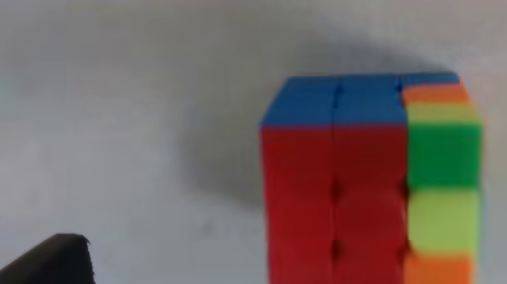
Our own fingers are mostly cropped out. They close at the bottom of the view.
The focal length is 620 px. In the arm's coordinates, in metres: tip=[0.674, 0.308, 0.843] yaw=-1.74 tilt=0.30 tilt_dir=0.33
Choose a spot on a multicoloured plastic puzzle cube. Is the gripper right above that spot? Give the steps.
Multicoloured plastic puzzle cube: pixel (373, 156)
Going straight down, the gripper lands at: (365, 218)
Gap right in the picture ~ 0.002 m
Gap up in the picture ~ 0.016 m
Picture right, in the arm's axes = (cos(yaw), sin(yaw)) = (cos(-1.74), sin(-1.74)) = (-0.168, -0.986)
Picture up, in the arm's axes = (-sin(yaw), cos(yaw)) = (0.986, -0.168)
Move = gap right * picture right + gap up * picture up = 0.002 * (-0.168, -0.986) + 0.016 * (0.986, -0.168) = (0.015, -0.005) m
Target = tip + move = (0.674, 0.308) + (0.015, -0.005) = (0.689, 0.303) m
Length of the move = sqrt(0.015**2 + (-0.005)**2) = 0.016 m
Lined up (within 0.02 m)? 0.016 < 0.02, so yes
